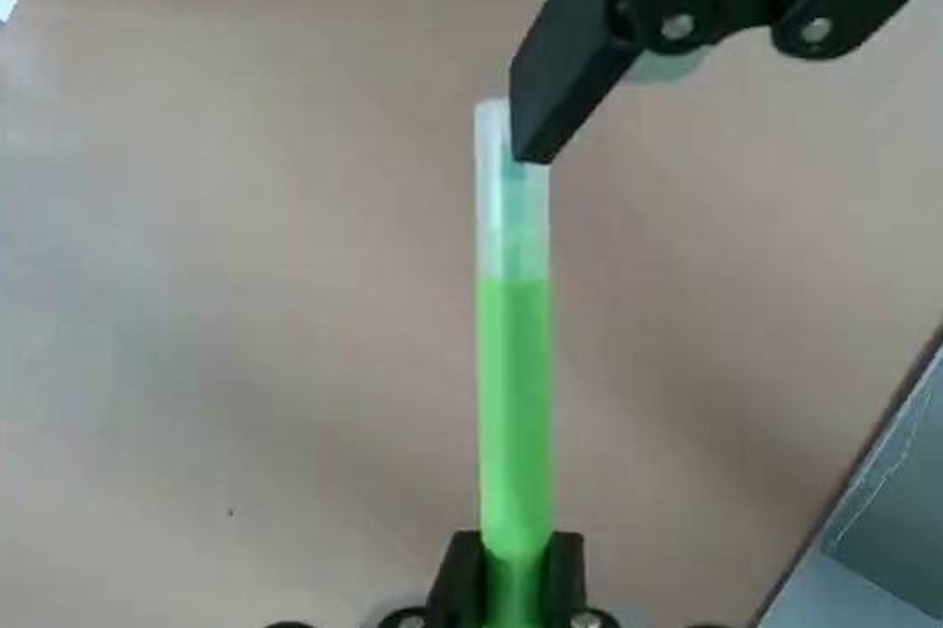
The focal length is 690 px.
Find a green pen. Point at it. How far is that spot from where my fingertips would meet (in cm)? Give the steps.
Where the fingertips would meet: pixel (519, 568), depth ≈ 15.6 cm
Green pen: pixel (514, 319), depth ≈ 13.1 cm
Ahead = object depth − fingertip depth = 13.1 − 15.6 = -2.5 cm
Right of the fingertips ≈ 0.0 cm
Down from the fingertips ≈ -5.6 cm
Total distance = √(ahead² + right² + down²) = √((-2.5)² + 0.0² + (-5.6)²) = 6.1 cm
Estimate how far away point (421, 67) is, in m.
0.394
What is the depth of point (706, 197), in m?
0.391
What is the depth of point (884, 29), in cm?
37.7
